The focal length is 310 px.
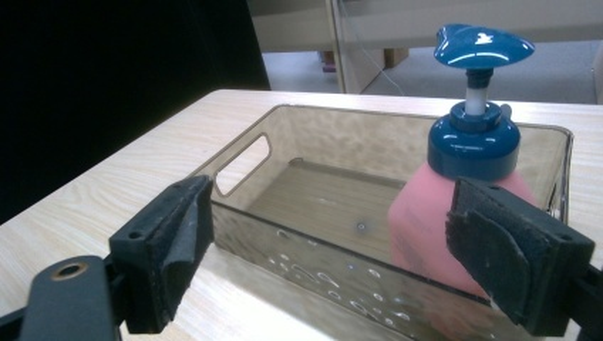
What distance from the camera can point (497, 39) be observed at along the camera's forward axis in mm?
117

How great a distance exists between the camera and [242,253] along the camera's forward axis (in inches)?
10.96

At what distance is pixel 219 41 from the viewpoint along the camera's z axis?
4.785 ft

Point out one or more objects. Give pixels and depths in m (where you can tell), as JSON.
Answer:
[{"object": "clear bin", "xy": [256, 152]}, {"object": "pink pump bottle", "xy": [421, 225], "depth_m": 0.158}]

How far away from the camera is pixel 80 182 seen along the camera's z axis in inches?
19.22

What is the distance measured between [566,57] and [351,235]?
2.54 metres

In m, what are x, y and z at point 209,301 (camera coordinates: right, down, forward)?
(-0.077, 0.111, 0.259)

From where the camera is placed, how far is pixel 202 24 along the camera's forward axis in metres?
1.42

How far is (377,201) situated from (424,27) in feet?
5.35

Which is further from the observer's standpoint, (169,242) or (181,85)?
(181,85)

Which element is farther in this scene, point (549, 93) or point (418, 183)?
point (549, 93)

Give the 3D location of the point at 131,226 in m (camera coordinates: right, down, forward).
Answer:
(-0.036, 0.012, 0.066)

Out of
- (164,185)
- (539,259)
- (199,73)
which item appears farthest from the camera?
(199,73)

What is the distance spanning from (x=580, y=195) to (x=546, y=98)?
189.2 cm

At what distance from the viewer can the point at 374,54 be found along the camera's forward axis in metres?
2.19

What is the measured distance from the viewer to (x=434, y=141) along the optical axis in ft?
0.47

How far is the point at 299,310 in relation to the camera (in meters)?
0.23

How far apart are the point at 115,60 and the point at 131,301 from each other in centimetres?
124.5
